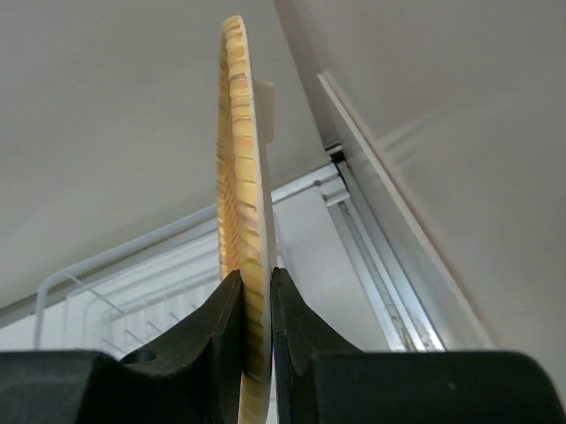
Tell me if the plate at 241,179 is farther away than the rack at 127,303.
No

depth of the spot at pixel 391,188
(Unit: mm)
362 millimetres

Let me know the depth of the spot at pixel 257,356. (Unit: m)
0.126 metres

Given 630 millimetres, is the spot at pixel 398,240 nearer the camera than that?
Yes

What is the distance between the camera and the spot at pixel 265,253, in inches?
5.2 inches

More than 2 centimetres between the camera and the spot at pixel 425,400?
Yes

